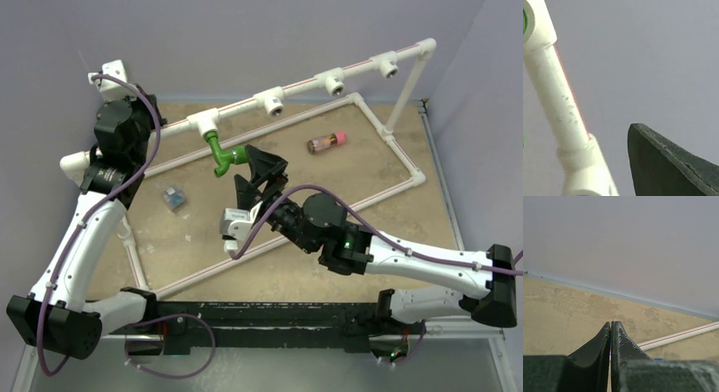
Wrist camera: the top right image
Input: Could you estimate how far the raised pipe at pixel (x=570, y=128) is from the camera?
Output: Approx. 28.9 cm
Input: what depth is the point at (x=556, y=87) at
Output: Approx. 27.5 cm
Input: For my depth test, please say which of the point at (x=544, y=25) and the point at (x=684, y=96) is the farther object.
Output: The point at (x=684, y=96)
Input: distance from camera to the point at (x=704, y=81)?
Output: Approx. 65.5 cm
Input: Taking the point at (x=583, y=190) as the closer one, how much farther is the point at (x=651, y=95)?
Output: Approx. 38.5 cm
Input: I want to know how far the raised pipe at pixel (x=570, y=128) is from the point at (x=651, y=95).
Output: Approx. 38.5 cm
Input: Next, the distance between the point at (x=684, y=96) and the point at (x=658, y=12).
Output: Approx. 14.2 cm
